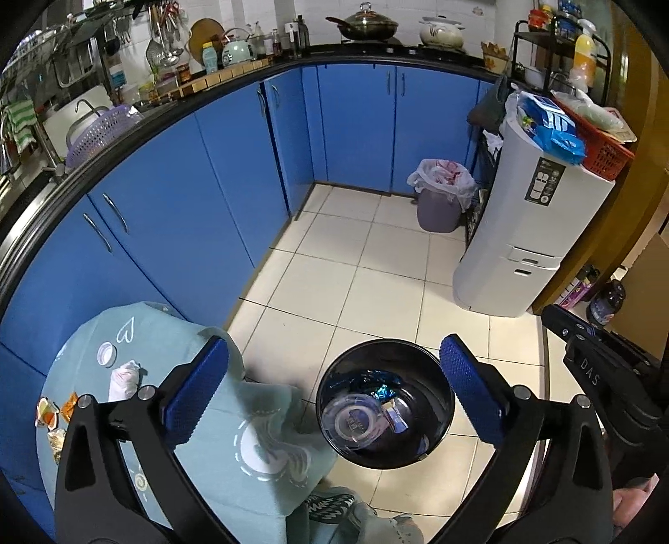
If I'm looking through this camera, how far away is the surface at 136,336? roughly 0.292m
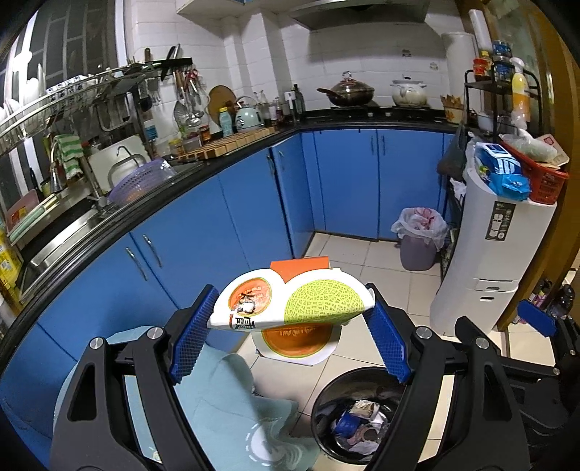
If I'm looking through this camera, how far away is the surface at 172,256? roughly 0.605m
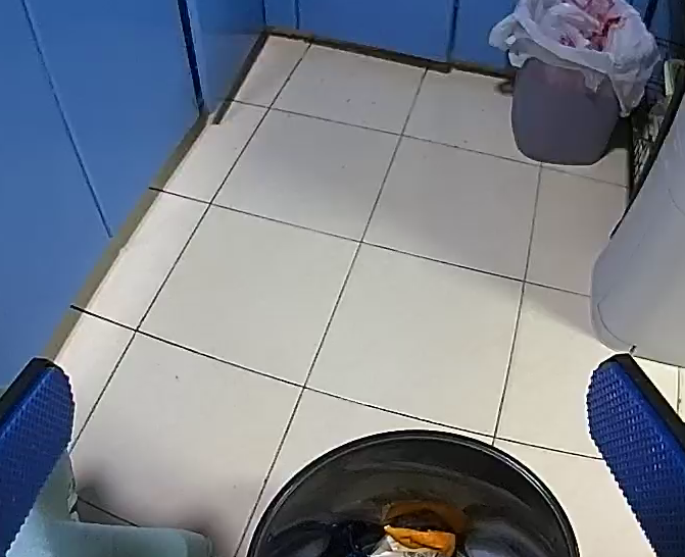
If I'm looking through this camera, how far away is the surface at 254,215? roughly 1.147m
